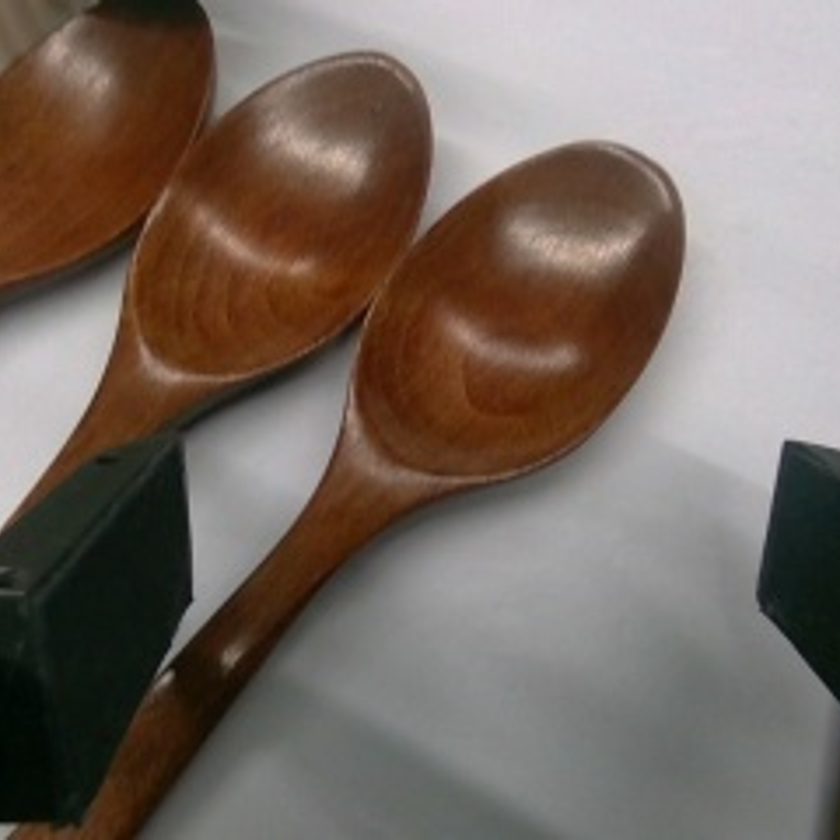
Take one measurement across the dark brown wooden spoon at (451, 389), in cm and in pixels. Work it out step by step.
True size: about 11.0 cm
Endpoints: (158, 682), (666, 175)
Size in pixels = sqrt((666 - 158)^2 + (682 - 175)^2) = 718 px
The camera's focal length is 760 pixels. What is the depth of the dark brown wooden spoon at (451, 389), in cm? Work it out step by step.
Depth = focal length * true size / size in pixels = 760 * 11.0 / 718 = 11.6 cm
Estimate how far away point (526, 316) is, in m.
0.12
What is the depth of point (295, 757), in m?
0.10
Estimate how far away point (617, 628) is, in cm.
11.3
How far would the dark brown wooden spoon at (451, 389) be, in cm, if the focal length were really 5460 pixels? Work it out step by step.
Depth = focal length * true size / size in pixels = 5460 * 11.0 / 718 = 83.6 cm
